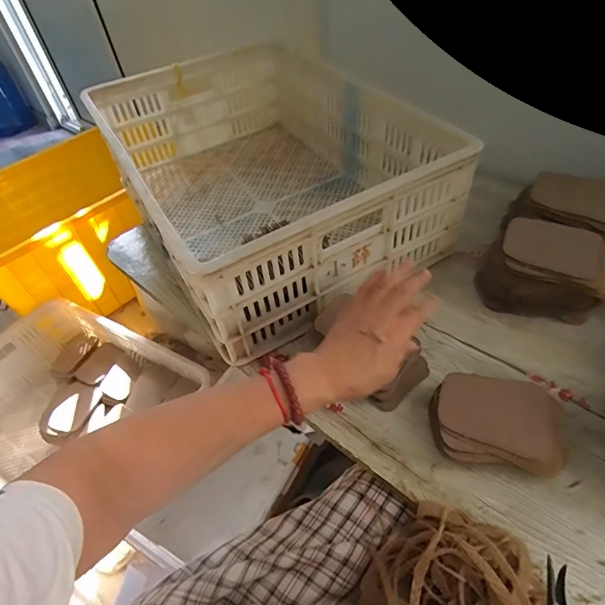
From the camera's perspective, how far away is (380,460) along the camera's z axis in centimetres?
46.3

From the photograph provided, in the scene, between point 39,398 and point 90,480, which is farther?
point 39,398

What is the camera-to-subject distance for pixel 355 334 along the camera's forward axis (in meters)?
0.400

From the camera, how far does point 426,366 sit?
1.755ft

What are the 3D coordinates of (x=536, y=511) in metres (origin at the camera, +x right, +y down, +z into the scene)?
(0.233, 0.208, 0.417)

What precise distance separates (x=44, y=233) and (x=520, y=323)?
1.211 meters

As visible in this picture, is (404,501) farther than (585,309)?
No

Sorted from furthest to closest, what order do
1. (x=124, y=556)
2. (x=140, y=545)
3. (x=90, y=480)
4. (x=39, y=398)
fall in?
(x=39, y=398), (x=124, y=556), (x=140, y=545), (x=90, y=480)

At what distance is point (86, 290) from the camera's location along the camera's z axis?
1.367 m

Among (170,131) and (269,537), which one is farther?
(170,131)

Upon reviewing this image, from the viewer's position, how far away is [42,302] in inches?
52.30

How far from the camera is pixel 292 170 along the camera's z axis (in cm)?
91.0

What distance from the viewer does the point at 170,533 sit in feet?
3.024

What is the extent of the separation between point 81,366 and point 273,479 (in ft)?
2.143

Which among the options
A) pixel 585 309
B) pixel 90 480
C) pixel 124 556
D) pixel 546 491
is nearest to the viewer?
pixel 90 480

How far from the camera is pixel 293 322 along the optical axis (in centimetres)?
57.9

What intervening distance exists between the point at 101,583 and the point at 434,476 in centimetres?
83.7

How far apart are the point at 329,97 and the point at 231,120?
0.290 m

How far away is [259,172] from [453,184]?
1.522 feet

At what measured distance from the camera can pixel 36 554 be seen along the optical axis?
0.731 ft

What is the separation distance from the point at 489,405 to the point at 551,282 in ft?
0.635

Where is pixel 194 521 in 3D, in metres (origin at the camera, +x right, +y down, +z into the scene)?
(-0.240, 0.485, 0.929)

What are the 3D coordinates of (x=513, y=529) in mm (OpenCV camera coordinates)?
(205, 220, 406)
